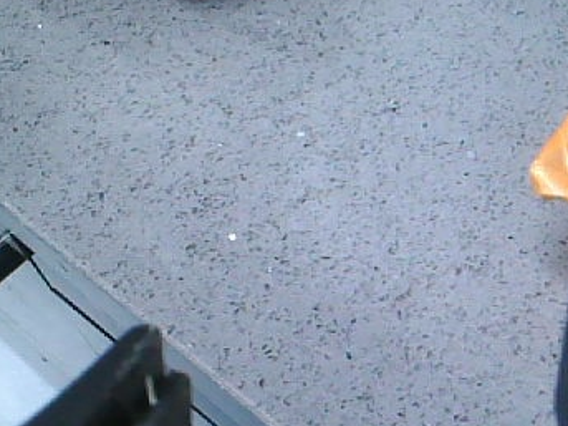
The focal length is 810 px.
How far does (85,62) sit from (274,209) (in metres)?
0.14

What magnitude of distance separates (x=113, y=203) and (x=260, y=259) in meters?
0.08

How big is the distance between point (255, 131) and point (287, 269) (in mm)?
79

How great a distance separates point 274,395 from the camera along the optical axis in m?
0.32

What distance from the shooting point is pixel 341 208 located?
1.177 feet

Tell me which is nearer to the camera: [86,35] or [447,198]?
[447,198]

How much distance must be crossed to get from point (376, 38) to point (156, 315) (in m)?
0.18

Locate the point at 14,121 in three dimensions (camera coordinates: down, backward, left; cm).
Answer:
(-4.5, -41.2, 13.2)

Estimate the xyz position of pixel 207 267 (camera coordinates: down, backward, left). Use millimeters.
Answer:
(23, -351, 32)

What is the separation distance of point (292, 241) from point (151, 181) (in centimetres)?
7.5

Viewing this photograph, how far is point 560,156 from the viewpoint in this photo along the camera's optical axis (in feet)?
0.90

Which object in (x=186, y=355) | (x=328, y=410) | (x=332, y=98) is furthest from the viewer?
(x=332, y=98)

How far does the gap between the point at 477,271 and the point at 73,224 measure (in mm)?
178

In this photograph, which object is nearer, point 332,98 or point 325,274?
point 325,274

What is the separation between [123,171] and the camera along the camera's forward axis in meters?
0.39

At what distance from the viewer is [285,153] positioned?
0.38 meters

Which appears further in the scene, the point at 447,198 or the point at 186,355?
the point at 447,198

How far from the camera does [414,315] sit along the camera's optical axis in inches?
12.80

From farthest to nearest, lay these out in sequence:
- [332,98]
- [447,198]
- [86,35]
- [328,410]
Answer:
[86,35] > [332,98] > [447,198] > [328,410]

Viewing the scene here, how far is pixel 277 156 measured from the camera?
14.97 inches

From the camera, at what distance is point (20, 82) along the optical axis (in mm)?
428

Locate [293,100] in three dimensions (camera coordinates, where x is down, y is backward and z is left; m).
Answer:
(-0.055, -0.399, -0.005)

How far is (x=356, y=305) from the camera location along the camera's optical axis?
33.1 centimetres
